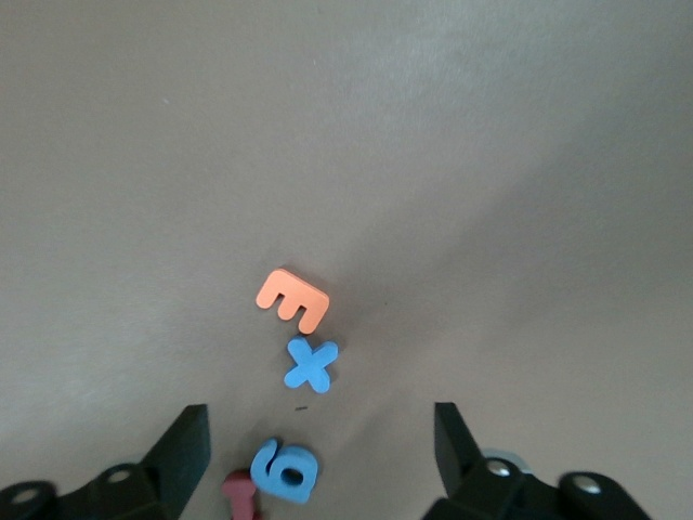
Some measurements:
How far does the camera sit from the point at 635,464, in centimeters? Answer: Roughly 21.5 cm from the viewpoint.
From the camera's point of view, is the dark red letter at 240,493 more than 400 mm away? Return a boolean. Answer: false
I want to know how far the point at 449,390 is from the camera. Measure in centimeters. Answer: Roughly 21.1 cm from the viewpoint.
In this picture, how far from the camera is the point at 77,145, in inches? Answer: Approximately 7.8 in.
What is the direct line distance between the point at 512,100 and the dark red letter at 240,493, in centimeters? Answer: roughly 23.2 cm
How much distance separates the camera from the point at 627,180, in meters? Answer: About 0.200 m from the camera.
